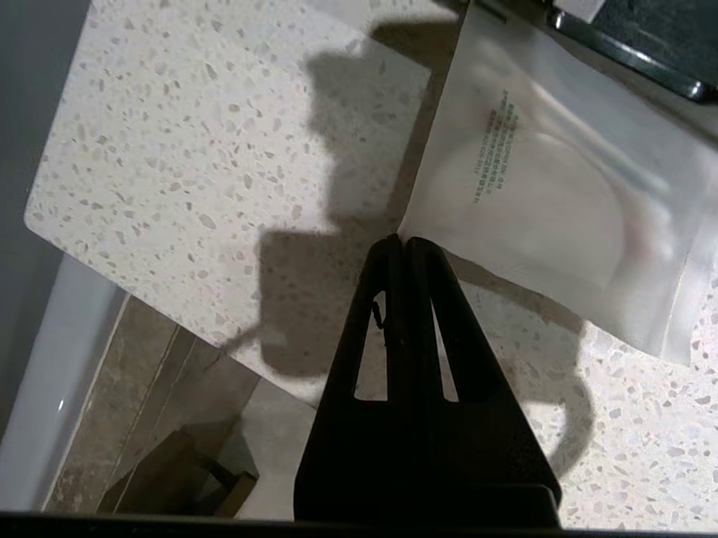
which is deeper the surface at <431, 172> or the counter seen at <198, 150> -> It would be the counter seen at <198, 150>.
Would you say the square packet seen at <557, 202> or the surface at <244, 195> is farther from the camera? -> The surface at <244, 195>, by depth.
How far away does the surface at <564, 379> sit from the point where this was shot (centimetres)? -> The surface at <564, 379> sits about 16.9 cm away.
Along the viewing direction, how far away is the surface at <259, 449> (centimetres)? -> That's 134.6 cm.
